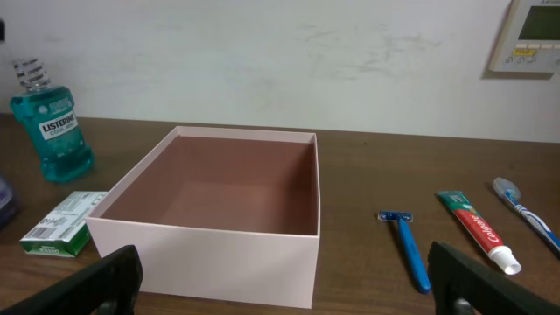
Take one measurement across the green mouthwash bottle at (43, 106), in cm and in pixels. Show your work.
Physical size ≈ 17.7 cm
Edges: (21, 60), (77, 176)
Apparent size = √((77 − 21)² + (176 − 60)²) = 129 px
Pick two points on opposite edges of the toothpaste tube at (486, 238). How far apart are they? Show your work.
Physical size ≈ 13.6 cm
Edges: (446, 191), (516, 272)
Apparent size = √((516 − 446)² + (272 − 191)²) = 107 px
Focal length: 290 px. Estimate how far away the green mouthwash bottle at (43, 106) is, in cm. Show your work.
Distance from the camera = focal length × physical size / apparent size = 290 × 17.7 / 129 = 39.8 cm
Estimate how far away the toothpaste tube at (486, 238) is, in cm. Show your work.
Distance from the camera = focal length × physical size / apparent size = 290 × 13.6 / 107 = 36.9 cm
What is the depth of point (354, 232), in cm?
35.0
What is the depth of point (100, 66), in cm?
61.1
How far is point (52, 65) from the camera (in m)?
0.621
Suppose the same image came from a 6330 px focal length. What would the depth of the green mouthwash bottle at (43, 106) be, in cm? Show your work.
Distance from the camera = focal length × physical size / apparent size = 6330 × 17.7 / 129 = 868.5 cm
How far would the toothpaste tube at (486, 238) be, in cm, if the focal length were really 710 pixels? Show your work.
Distance from the camera = focal length × physical size / apparent size = 710 × 13.6 / 107 = 90.2 cm
